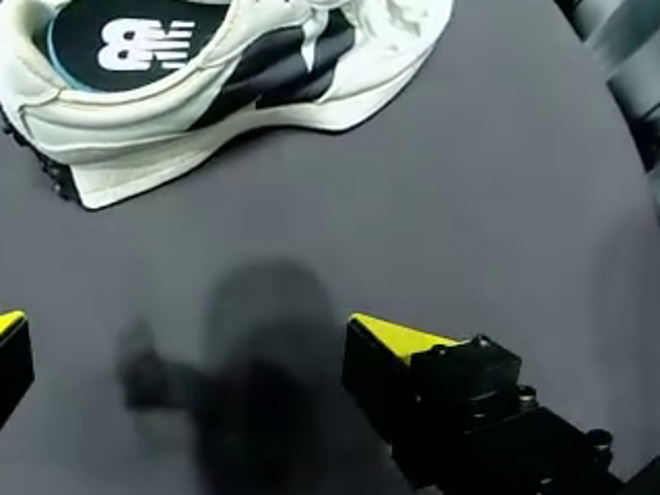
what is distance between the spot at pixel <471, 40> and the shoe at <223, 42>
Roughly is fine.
234 mm
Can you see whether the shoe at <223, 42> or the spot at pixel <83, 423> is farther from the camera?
the spot at pixel <83, 423>
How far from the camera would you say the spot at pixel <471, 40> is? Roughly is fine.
307 mm
